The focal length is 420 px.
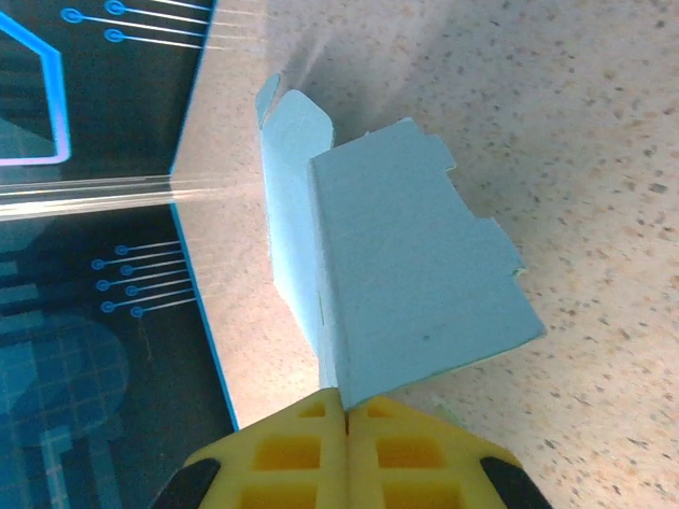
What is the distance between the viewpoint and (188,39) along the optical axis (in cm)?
49.8

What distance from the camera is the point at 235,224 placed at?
49.1cm

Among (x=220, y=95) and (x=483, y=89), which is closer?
(x=483, y=89)

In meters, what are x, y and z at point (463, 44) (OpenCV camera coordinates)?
(0.059, -0.099, 0.199)

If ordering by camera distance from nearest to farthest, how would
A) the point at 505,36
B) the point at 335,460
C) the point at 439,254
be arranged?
the point at 335,460 → the point at 439,254 → the point at 505,36

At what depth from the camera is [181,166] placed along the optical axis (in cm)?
64.1

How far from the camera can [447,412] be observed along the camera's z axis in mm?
250

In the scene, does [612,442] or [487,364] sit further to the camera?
[487,364]

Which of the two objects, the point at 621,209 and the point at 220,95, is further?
the point at 220,95

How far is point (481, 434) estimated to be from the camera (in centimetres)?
23.0

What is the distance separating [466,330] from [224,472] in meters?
0.057

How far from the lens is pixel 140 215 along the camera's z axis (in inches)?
29.21

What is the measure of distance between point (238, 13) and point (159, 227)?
458mm

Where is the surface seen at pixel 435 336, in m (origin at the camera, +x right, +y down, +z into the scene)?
(0.021, 0.018, 0.093)

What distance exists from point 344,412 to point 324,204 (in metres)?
0.073

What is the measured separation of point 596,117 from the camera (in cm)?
15.6

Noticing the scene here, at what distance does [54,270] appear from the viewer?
2.125 feet

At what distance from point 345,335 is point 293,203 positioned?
0.614ft

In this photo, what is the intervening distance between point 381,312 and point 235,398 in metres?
0.573

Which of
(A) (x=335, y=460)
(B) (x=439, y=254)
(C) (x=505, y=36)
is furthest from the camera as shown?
(C) (x=505, y=36)

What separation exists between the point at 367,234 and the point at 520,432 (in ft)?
0.499

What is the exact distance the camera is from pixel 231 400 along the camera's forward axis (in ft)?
2.068

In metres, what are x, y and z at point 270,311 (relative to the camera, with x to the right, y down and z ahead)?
(-0.073, 0.060, 0.446)
